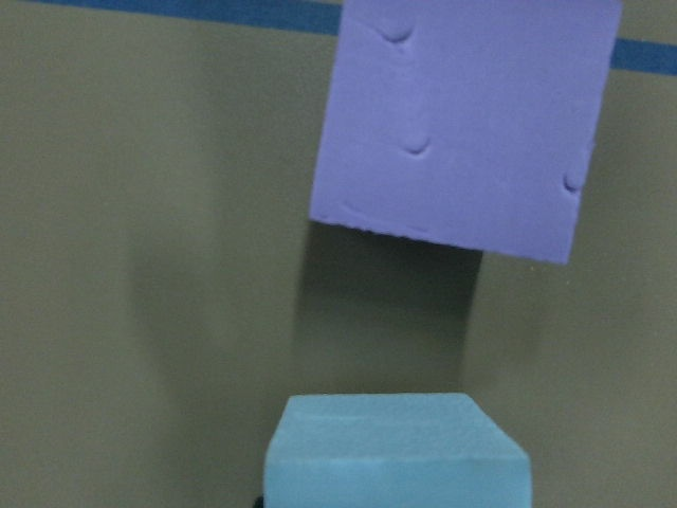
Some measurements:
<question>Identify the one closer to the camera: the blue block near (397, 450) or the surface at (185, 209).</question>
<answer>the blue block near (397, 450)</answer>
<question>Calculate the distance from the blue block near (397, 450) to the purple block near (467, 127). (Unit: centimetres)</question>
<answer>7cm</answer>
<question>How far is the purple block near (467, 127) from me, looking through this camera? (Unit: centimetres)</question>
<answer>11cm</answer>
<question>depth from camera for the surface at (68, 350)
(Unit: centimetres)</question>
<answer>17cm</answer>
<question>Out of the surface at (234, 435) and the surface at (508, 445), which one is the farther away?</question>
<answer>the surface at (234, 435)</answer>
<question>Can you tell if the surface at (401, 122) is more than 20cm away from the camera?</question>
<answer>no</answer>
